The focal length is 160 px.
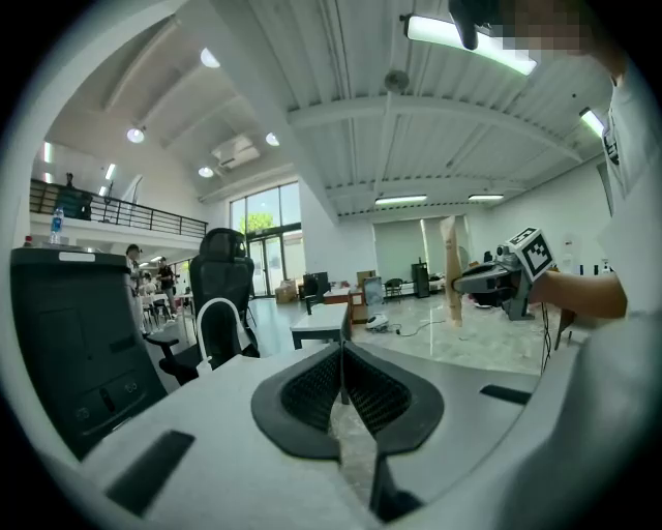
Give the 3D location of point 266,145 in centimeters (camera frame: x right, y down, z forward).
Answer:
(-223.1, -385.5, 407.7)

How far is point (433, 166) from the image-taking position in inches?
95.98

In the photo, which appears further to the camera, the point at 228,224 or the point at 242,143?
the point at 228,224

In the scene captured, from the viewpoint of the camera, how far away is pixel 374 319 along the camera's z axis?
2840 mm

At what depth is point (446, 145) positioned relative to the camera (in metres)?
1.80

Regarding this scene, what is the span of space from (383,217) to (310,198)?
2518mm

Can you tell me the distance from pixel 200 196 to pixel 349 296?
720.6 centimetres

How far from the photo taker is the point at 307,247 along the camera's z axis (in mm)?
5064

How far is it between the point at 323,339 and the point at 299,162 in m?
2.13

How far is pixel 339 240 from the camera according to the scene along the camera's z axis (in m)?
4.95

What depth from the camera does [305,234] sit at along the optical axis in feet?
16.66

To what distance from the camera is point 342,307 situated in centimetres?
160.4

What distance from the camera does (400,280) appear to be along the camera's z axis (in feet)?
15.70

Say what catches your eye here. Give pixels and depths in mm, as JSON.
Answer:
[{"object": "tube", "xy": [451, 267], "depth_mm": 260}]

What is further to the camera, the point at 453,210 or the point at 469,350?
the point at 453,210

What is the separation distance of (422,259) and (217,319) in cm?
539.1

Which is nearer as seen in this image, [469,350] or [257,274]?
[469,350]

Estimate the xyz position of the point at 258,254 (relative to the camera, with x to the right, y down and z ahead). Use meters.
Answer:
(-2.966, -0.414, 5.615)
